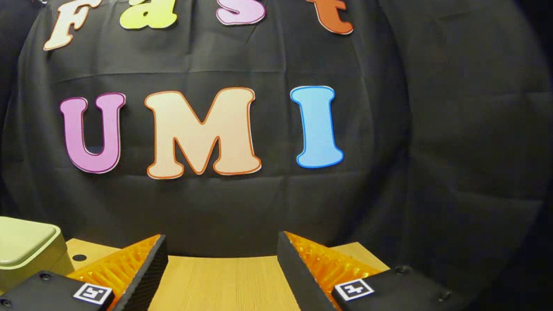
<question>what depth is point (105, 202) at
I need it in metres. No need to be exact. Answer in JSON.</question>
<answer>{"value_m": 0.63}</answer>
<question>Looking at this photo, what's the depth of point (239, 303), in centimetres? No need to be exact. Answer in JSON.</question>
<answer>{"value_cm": 48}</answer>
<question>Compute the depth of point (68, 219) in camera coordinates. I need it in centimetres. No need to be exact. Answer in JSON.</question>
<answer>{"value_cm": 59}</answer>
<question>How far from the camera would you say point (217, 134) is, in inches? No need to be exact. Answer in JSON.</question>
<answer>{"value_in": 27}</answer>
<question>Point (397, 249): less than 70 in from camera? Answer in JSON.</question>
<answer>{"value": true}</answer>
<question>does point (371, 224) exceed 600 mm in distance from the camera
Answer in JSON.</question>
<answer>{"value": true}</answer>
